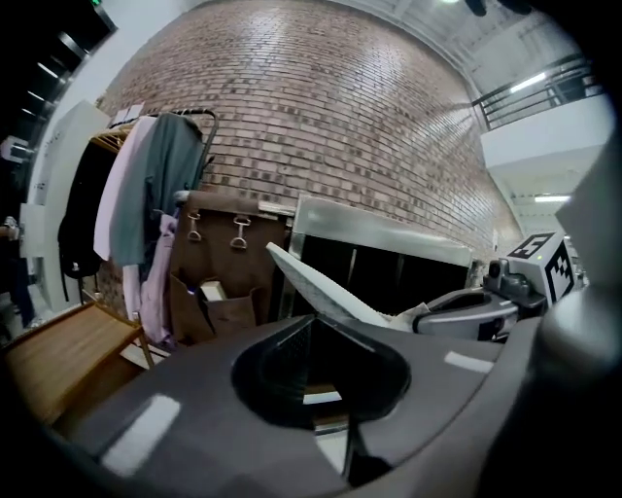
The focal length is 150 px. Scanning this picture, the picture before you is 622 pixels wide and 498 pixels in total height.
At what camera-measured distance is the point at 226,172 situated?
0.710 m

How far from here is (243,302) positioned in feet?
0.845

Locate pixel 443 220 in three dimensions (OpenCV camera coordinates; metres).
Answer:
(1.161, -0.237, 1.038)

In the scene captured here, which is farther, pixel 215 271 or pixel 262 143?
pixel 262 143

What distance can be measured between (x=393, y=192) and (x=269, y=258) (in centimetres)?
97.2

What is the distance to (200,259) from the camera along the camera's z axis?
28.3cm

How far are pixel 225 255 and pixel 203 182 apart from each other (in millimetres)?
705

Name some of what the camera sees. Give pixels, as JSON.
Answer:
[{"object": "slipper", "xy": [321, 289]}]

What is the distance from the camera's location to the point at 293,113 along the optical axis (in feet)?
2.423

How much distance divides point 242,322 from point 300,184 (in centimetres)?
74.0

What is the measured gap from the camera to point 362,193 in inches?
34.14

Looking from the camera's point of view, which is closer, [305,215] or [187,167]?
[305,215]

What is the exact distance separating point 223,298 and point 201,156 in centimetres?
61.6

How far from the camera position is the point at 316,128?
2.542 feet

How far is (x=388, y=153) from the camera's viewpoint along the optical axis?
0.878m

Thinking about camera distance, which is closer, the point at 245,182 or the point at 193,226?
the point at 193,226

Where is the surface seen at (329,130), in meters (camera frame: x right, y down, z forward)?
(0.110, -0.742, 0.791)

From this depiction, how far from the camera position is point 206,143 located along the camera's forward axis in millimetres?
479
